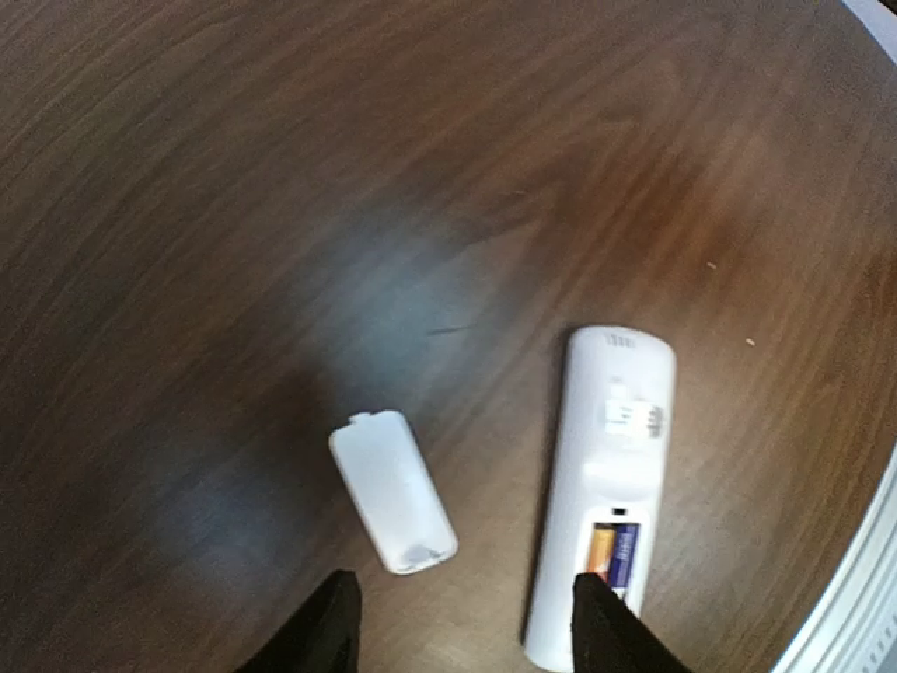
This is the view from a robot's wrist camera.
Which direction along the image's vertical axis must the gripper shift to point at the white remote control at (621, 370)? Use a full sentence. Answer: To aim directly at the white remote control at (621, 370), the end effector must shift, in its own camera frame, up.
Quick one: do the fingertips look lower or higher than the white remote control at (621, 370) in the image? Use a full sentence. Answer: The fingertips are lower in the image.
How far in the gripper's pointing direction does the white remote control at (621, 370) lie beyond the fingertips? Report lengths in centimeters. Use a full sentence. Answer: The approach-axis offset between the TCP and the white remote control at (621, 370) is 8.8 cm.
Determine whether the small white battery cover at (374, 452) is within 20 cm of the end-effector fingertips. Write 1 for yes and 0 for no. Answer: 1
